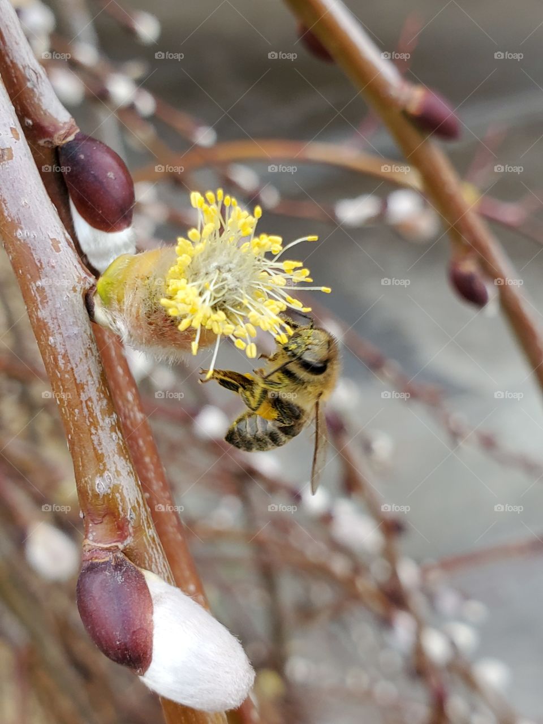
How far away from the viewer does the surface at <98, 209> sit? A rough figure will do. Don't use digits.
ten centimetres
Is the white fuzzy catkin at <193, 653> out past 5 centimetres from the camera?
yes
The dark red bud scale at <117, 608> to the surface at <98, 209>, how far? A rough figure will do. Don't use digits.
four centimetres
Depth to the dark red bud scale at <117, 608>, please. A rough figure will do. Don't use digits.
nine centimetres
